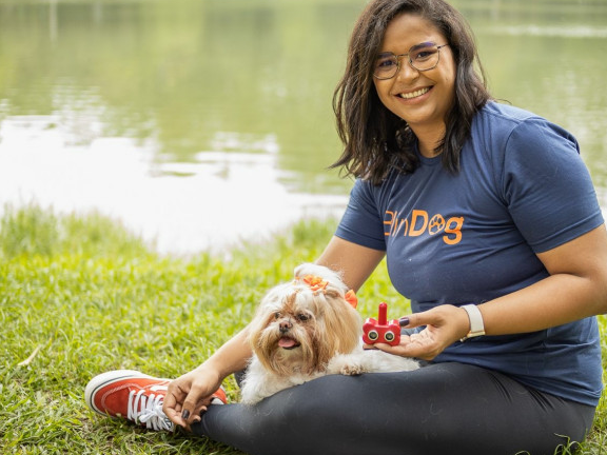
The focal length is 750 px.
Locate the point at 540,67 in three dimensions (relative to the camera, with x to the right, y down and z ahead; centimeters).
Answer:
(367, -248, 1149)

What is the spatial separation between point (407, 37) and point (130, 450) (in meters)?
1.63

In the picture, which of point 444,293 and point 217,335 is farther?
point 217,335

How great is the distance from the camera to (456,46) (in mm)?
2296

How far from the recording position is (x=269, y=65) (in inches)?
545

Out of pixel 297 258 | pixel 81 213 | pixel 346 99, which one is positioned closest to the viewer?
pixel 346 99

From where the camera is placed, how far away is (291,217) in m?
6.46

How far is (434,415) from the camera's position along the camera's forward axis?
2125mm

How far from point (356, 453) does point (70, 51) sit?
11.4m

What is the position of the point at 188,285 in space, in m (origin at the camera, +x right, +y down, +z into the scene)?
(-0.64, 0.33, 4.20)

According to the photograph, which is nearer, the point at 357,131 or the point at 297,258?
the point at 357,131

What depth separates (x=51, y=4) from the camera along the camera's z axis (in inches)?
319

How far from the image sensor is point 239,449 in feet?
7.94

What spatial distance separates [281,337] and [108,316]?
1.74 meters

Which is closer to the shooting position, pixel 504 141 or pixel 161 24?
pixel 504 141

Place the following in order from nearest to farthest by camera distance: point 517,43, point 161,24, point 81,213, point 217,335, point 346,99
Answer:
point 346,99, point 217,335, point 81,213, point 517,43, point 161,24

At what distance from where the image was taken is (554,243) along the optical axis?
2.03m

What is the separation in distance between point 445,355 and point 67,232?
4071mm

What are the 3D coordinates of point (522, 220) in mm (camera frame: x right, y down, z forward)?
(614, -19, 2080)

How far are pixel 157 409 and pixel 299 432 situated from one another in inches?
26.4

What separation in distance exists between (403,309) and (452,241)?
174 cm

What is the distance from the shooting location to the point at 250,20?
65.9ft

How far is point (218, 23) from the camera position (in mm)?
19617
